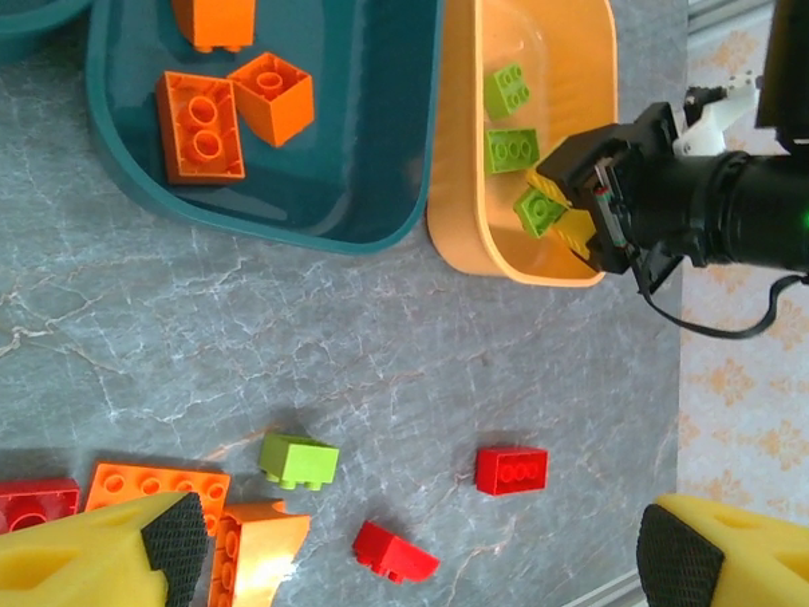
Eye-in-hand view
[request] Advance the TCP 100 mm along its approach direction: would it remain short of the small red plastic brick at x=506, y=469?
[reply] Yes.
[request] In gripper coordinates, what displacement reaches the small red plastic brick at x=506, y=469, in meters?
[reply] Shift 0.065 m right, 0.206 m down and 0.247 m forward.
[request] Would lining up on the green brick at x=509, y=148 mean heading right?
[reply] Yes.
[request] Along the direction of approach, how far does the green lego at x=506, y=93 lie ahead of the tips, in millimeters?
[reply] The green lego at x=506, y=93 is 367 mm ahead.
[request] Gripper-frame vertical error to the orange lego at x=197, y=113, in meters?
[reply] The gripper's vertical error to the orange lego at x=197, y=113, expressed in its own frame, is 0.053 m up.
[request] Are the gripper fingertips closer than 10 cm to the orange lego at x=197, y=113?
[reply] No.
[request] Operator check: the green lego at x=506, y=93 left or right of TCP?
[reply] For the green lego at x=506, y=93, it's right.
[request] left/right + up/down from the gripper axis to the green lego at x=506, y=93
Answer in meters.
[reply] Aligning the claw with the green lego at x=506, y=93 in the tool frame takes 0.063 m right and 0.055 m up.
